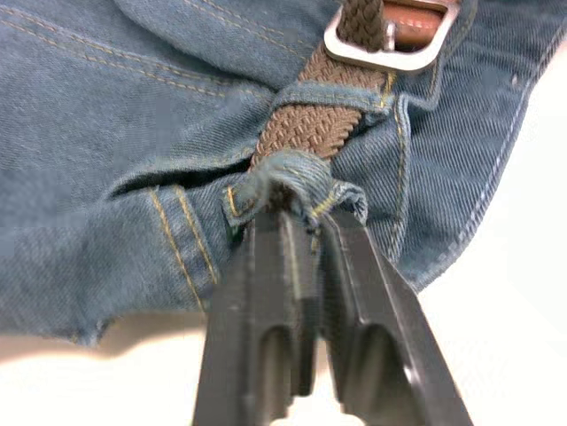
### Depth check: is the spot at pixel 401,170 in front of the spot at pixel 539,58 from the camera's point of view?
Yes.

### Please tell me the depth of the spot at pixel 493,162 as seen from the camera. (Unit: cm)
11.4 cm.

### Distance of the spot at pixel 401,170 relative to the spot at pixel 249,129, in cm?
5.2 cm.

### The spot at pixel 249,129 is how far from the camera, in cm?
11.9 cm.

### From where this photo was taken, how far away is the spot at pixel 221,117, in cm?
11.8 cm.

### Need depth of the spot at pixel 237,90 from the camera. (Unit: cm)
12.4 cm.

### How much distance separates the camera from the spot at pixel 333,257, in cm?
7.1 cm.

